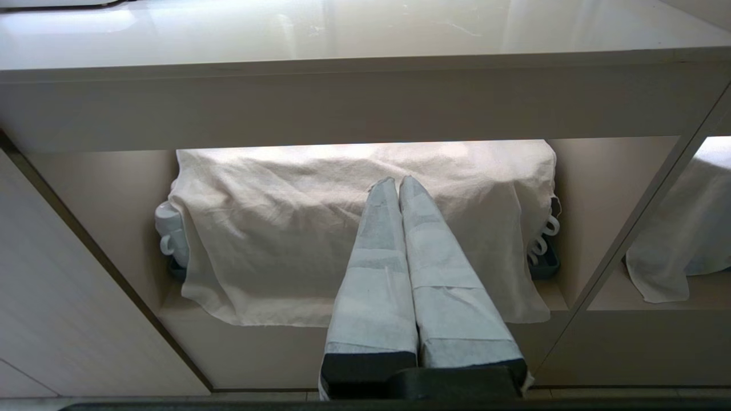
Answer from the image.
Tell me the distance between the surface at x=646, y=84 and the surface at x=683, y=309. 0.557 meters
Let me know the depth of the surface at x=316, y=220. 0.692 meters
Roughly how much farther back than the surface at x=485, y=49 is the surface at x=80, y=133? 0.062 meters
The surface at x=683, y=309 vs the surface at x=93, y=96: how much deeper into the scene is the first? 0.315 meters
